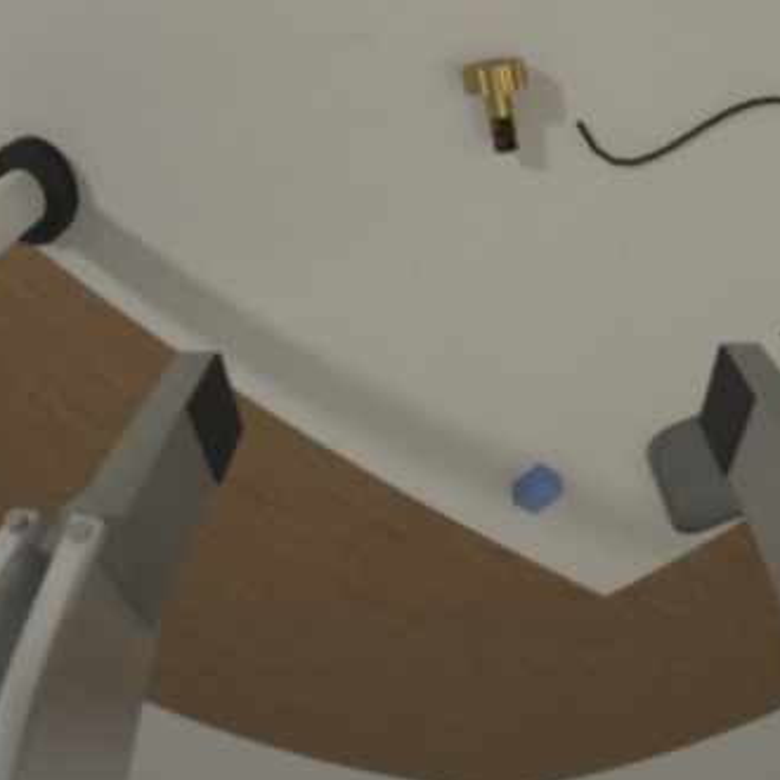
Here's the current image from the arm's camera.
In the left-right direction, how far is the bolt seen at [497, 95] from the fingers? 19 mm right.
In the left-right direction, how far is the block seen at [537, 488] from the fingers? 67 mm right.
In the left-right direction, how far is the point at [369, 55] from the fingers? 60 mm left.
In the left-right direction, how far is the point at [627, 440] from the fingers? 154 mm right.
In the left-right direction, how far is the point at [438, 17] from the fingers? 17 mm left.
